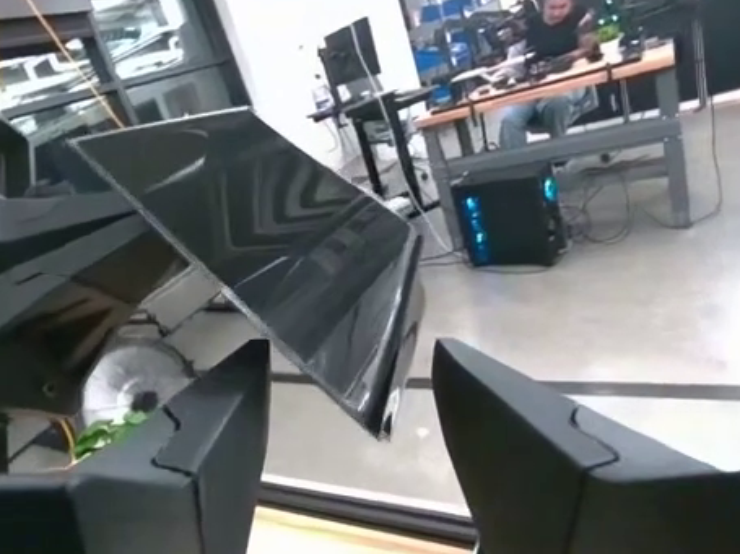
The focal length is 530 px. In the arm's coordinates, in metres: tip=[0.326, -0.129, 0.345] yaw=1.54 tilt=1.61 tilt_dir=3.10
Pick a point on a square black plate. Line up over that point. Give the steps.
Square black plate: at (267, 244)
Spot straight below the gripper: (360, 356)
Offset right in the image ≈ -0.008 m
Offset up in the image ≈ -0.001 m
Image right, in the arm's axes = (cos(yaw), sin(yaw)) = (cos(1.54), sin(1.54)) = (0.031, 1.000)
Image up, in the arm's axes = (-sin(yaw), cos(yaw)) = (-1.000, 0.031)
Move = offset right * image right + offset up * image up = -0.008 * (0.031, 1.000) + (-0.001) * (-1.000, 0.031) = (0.001, -0.008) m
Goal = tip + move = (0.326, -0.129) + (0.001, -0.008) = (0.327, -0.137) m
Length of the move = sqrt(0.001^2 + (-0.008)^2) = 0.008 m
Already lined up (within 0.02 m)? 0.008 < 0.02, so yes
